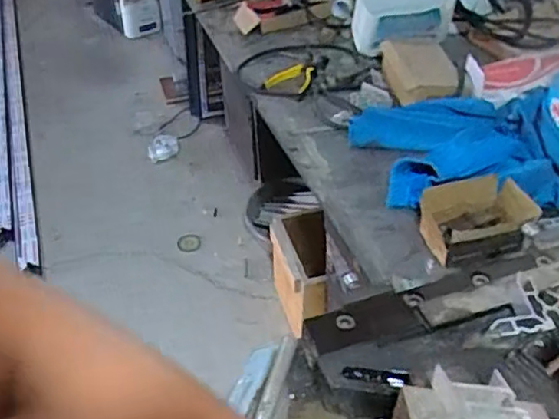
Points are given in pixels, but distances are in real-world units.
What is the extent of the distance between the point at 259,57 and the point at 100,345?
1221 millimetres

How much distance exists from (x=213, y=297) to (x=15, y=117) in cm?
125.0

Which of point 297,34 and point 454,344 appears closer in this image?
point 454,344

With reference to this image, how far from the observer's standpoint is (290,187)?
208.8 cm

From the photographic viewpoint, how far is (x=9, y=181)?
227.5 cm

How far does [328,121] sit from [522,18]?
0.59 m

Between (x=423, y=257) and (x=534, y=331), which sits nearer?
(x=534, y=331)

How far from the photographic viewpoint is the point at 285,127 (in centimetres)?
117.4

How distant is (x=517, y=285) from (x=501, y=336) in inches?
2.25

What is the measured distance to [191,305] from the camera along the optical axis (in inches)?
74.66

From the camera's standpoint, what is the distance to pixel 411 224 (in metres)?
0.97

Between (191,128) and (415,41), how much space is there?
62.14 inches

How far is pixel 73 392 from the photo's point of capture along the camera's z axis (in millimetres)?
298

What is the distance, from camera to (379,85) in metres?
1.28

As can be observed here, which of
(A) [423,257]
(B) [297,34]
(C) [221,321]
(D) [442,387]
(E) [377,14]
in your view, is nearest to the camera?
(D) [442,387]

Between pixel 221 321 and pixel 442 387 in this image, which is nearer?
pixel 442 387

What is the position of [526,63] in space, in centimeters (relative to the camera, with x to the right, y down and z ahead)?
(45.1, -27.1, 114.9)

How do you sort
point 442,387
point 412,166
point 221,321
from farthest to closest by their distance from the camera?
point 221,321 → point 412,166 → point 442,387

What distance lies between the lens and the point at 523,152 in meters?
1.01

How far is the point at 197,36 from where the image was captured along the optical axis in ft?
7.74

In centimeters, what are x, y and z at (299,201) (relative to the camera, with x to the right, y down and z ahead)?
(6.4, -2.9, 205.5)

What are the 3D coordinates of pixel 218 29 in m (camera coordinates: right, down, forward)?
(-0.158, -0.469, 1.532)

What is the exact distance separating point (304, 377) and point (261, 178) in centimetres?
149.9
